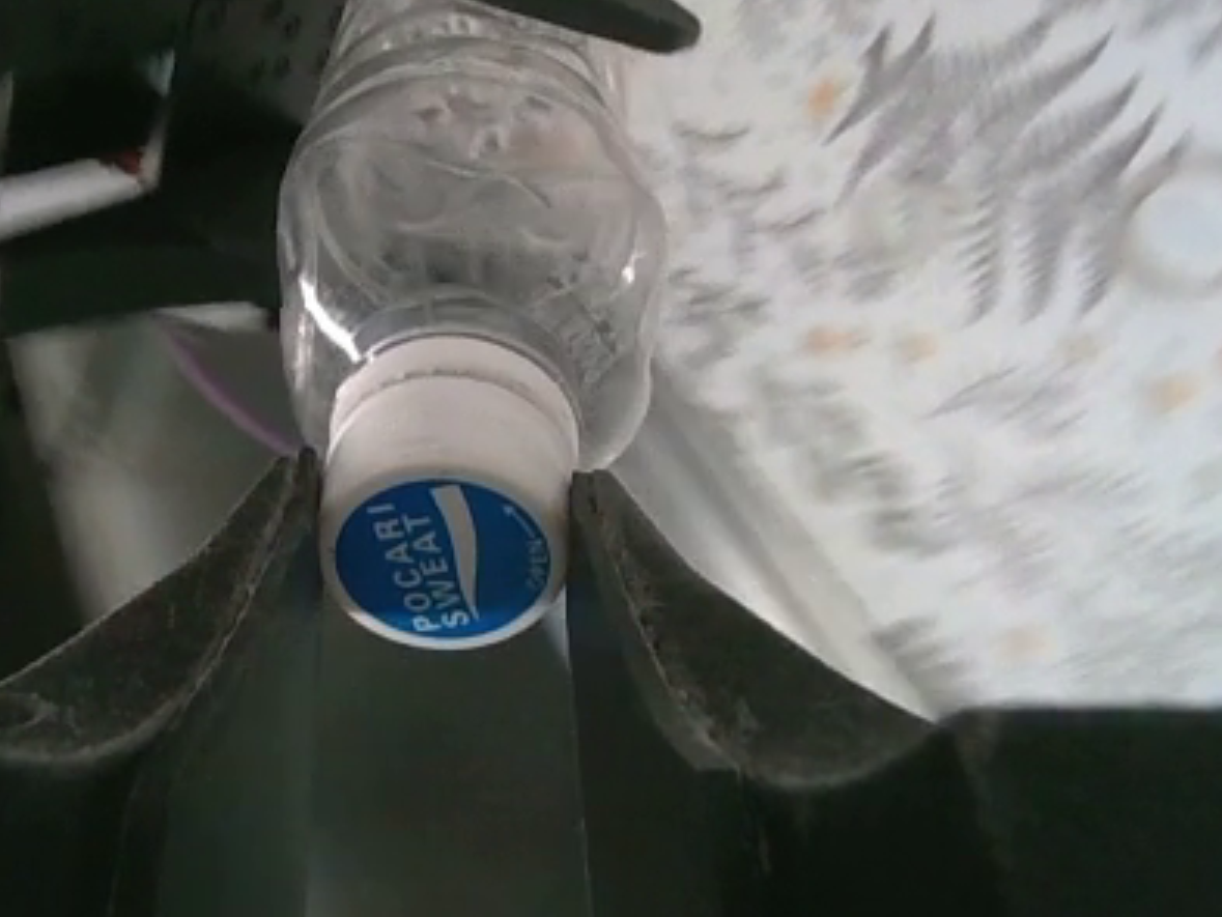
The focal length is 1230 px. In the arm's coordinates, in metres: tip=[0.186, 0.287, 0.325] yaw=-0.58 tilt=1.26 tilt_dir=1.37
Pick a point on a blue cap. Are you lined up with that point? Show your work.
Blue cap: pixel (443, 557)
Going straight down, the gripper lands at: (451, 484)
Error right in the image ≈ 0.028 m
Error up in the image ≈ -0.010 m
Image right, in the arm's axes = (cos(yaw), sin(yaw)) = (cos(-0.58), sin(-0.58)) = (0.836, -0.548)
Image up, in the arm's axes = (-sin(yaw), cos(yaw)) = (0.548, 0.836)
Move = error right * image right + error up * image up = 0.028 * (0.836, -0.548) + (-0.010) * (0.548, 0.836) = (0.018, -0.024) m
Target = tip + move = (0.186, 0.287) + (0.018, -0.024) = (0.204, 0.263) m
Distance to move = sqrt(0.018^2 + (-0.024)^2) = 0.030 m
Lined up (within 0.02 m)? 0.030 >= 0.02, so no
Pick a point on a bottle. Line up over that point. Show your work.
Bottle: pixel (477, 228)
Going straight down, the gripper lands at: (451, 484)
Error right in the image ≈ -0.015 m (measured parallel to the ground, though from here the point appears right of the landing spot)
Error up in the image ≈ 0.039 m
Image right, in the arm's axes = (cos(yaw), sin(yaw)) = (cos(-0.58), sin(-0.58)) = (0.836, -0.548)
Image up, in the arm's axes = (-sin(yaw), cos(yaw)) = (0.548, 0.836)
Move = error right * image right + error up * image up = -0.015 * (0.836, -0.548) + 0.039 * (0.548, 0.836) = (0.009, 0.041) m
Target = tip + move = (0.186, 0.287) + (0.009, 0.041) = (0.195, 0.328) m
Distance to move = sqrt(0.009^2 + 0.041^2) = 0.042 m
Lined up before moving (within 0.02 m)? 0.042 >= 0.02, so no
